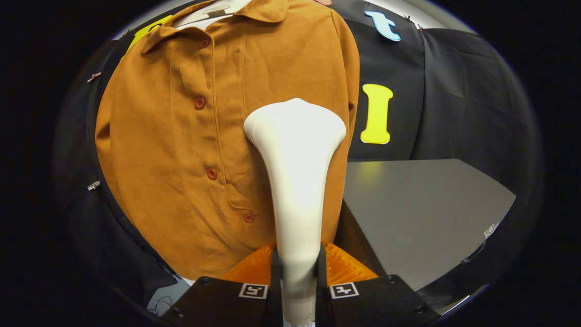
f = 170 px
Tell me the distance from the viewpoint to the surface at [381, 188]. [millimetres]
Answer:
256 mm.
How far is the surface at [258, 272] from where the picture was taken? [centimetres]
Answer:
8.3 cm.
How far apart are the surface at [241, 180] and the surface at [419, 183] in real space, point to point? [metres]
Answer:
0.321 m.
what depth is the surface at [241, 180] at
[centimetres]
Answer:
20.8 cm.
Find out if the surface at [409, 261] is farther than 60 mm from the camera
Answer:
Yes.
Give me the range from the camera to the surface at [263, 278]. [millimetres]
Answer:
77 mm.
